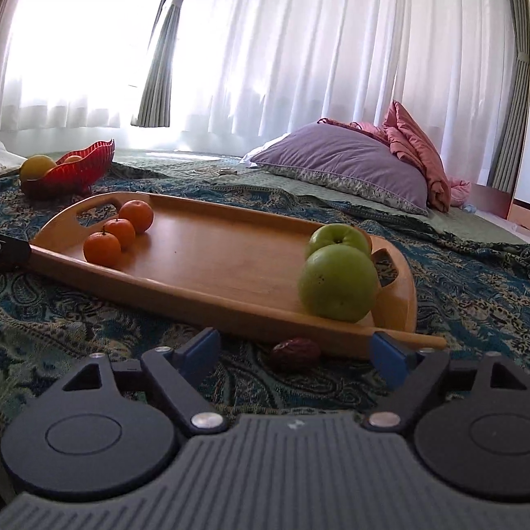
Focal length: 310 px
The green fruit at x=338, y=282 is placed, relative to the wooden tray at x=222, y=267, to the right in this shot.
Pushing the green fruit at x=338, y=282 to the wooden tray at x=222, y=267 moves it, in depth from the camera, farther
